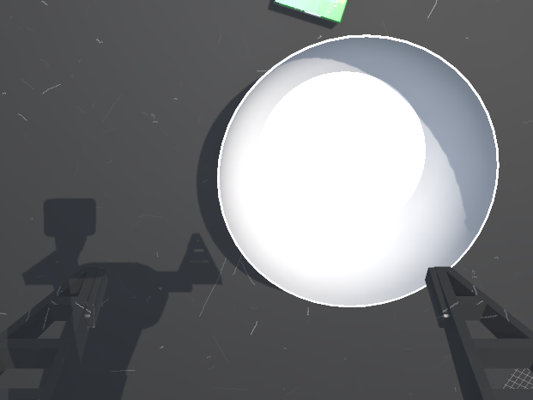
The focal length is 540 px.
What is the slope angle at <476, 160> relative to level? ~78 deg
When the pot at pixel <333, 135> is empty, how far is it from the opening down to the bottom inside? ~9 cm
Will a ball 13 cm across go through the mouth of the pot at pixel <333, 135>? yes
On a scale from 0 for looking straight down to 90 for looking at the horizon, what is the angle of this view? ~17 deg
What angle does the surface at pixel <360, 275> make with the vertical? ~18 deg
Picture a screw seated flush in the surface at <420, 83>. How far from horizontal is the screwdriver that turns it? ~28 deg
